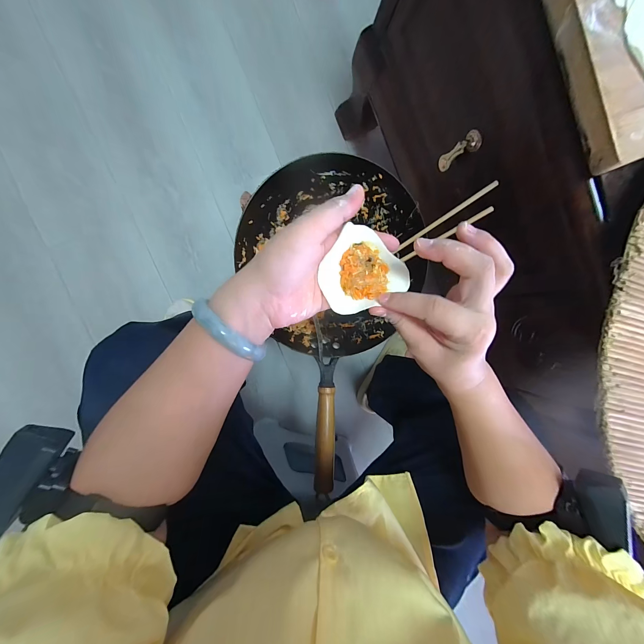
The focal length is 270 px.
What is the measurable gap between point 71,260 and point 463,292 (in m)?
0.794

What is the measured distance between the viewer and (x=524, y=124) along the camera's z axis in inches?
13.44

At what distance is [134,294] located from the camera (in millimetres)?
656

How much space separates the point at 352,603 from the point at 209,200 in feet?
2.546

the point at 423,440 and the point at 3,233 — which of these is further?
the point at 3,233

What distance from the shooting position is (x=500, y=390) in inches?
10.43

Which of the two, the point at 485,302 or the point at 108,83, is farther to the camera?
the point at 108,83

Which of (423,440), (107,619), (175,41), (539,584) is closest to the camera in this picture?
(107,619)

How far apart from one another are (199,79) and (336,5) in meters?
0.425

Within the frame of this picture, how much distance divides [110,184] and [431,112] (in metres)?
0.709

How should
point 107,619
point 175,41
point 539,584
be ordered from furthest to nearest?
point 175,41
point 539,584
point 107,619

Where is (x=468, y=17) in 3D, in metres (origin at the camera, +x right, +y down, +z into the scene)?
(0.195, -0.405, 0.360)

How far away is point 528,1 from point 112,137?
2.628 ft

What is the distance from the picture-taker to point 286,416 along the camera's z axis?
0.737 metres

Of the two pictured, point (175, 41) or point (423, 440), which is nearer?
point (423, 440)

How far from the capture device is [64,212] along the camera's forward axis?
2.035 feet

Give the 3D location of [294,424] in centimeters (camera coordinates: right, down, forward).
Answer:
(-7.4, 27.7, 73.4)

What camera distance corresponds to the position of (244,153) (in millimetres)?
698

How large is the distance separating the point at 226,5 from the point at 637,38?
0.875 m

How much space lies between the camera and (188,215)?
26.88 inches

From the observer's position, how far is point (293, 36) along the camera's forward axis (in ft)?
2.320

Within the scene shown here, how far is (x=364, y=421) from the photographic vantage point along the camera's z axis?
0.761 metres

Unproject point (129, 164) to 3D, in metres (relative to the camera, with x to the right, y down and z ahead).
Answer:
(-0.460, -0.377, 0.647)
